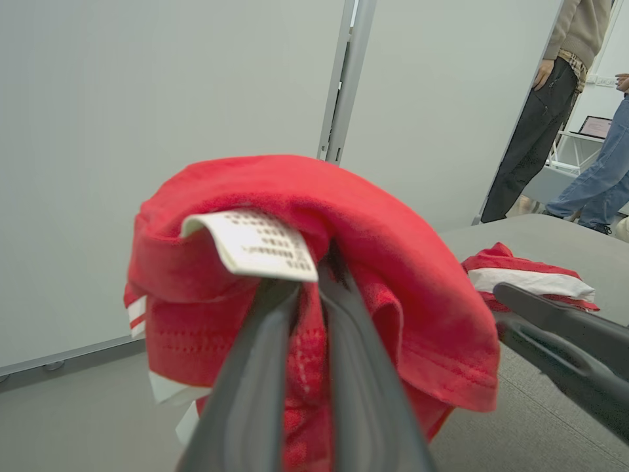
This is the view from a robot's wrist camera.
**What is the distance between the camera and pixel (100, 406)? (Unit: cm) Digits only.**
58.0

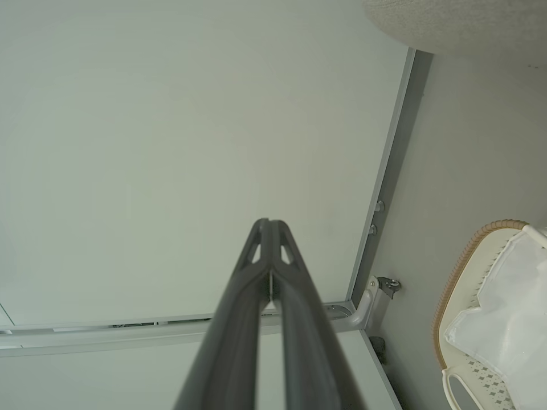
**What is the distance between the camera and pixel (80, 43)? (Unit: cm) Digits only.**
52.8

